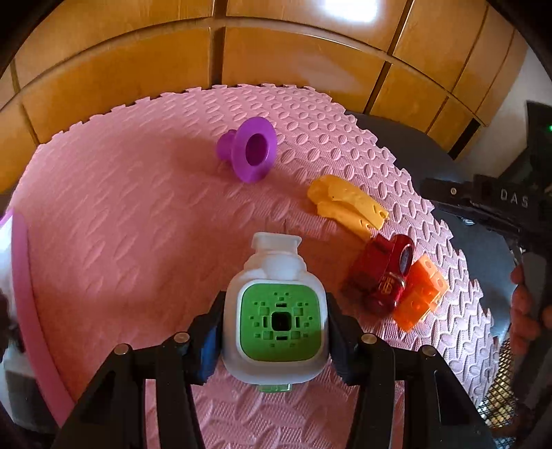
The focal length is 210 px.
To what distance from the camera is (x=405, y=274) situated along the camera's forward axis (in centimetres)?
13.2

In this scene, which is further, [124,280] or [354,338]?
[124,280]

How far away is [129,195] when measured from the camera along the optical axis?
0.500ft

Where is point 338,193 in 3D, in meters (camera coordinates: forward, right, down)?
(0.155, 0.049, -0.036)

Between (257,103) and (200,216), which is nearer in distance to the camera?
(200,216)

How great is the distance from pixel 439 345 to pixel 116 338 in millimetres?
252

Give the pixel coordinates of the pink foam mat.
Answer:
[138, 214]

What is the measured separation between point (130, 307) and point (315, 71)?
1.555ft

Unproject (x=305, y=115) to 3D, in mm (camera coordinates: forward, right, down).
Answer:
(269, 46, -183)

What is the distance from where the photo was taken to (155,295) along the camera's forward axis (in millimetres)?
119

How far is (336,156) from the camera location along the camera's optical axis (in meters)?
0.226

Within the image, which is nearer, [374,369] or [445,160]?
[374,369]

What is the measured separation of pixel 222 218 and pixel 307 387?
5.22 inches

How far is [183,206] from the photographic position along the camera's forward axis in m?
0.157

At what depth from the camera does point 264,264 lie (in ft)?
0.322

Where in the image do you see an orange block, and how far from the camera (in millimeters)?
(421,294), 128 millimeters

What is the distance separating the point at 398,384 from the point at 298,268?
0.126 m

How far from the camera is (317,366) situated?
79mm

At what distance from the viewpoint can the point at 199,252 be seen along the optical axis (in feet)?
0.460

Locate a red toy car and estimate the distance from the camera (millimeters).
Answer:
[386,273], 128 millimeters

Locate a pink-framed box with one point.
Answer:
(21, 276)

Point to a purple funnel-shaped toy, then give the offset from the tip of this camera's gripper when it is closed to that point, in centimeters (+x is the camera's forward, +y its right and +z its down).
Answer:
[254, 154], offset (4.0, -1.7, -10.9)
